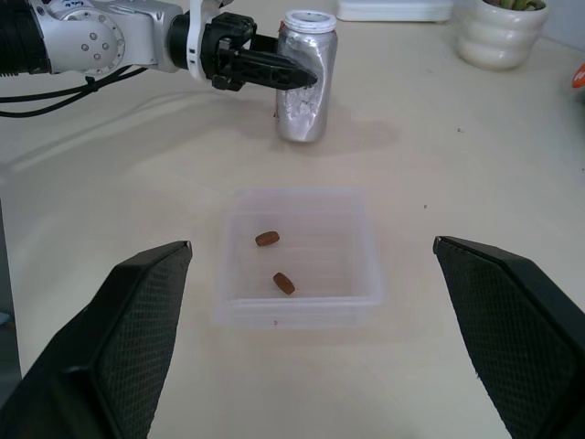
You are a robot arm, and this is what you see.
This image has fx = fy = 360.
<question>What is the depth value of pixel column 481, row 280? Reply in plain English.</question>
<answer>The depth of pixel column 481, row 280 is 8.0 centimeters.</answer>
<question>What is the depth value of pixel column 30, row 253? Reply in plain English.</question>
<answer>The depth of pixel column 30, row 253 is 27.6 centimeters.</answer>
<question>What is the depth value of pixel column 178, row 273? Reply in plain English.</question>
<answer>The depth of pixel column 178, row 273 is 9.2 centimeters.</answer>
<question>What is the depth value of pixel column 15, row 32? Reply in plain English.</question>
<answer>The depth of pixel column 15, row 32 is 26.1 centimeters.</answer>
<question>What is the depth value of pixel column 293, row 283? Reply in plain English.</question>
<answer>The depth of pixel column 293, row 283 is 25.6 centimeters.</answer>
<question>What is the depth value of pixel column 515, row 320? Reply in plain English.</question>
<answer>The depth of pixel column 515, row 320 is 6.7 centimeters.</answer>
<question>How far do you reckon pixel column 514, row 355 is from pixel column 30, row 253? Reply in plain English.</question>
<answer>The distance from pixel column 514, row 355 to pixel column 30, row 253 is 31.9 centimeters.</answer>
